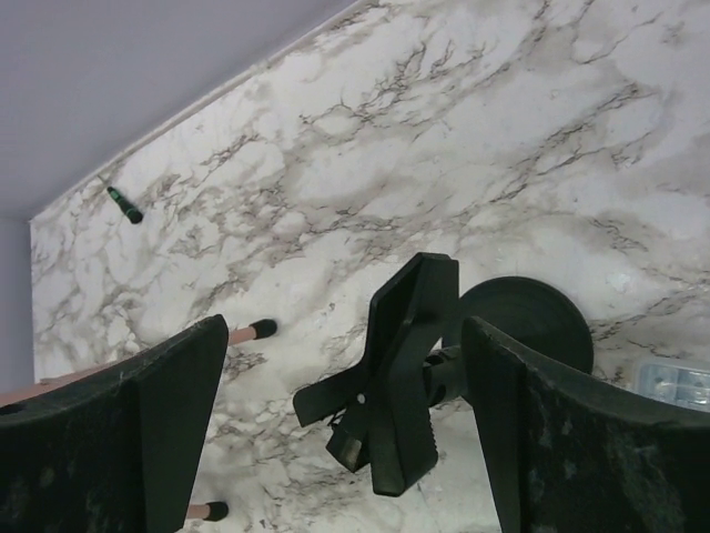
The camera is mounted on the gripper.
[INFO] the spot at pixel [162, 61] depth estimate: 49.6 cm
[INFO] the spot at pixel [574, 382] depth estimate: 8.6 cm
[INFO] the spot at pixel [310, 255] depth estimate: 44.7 cm
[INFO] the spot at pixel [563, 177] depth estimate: 32.5 cm
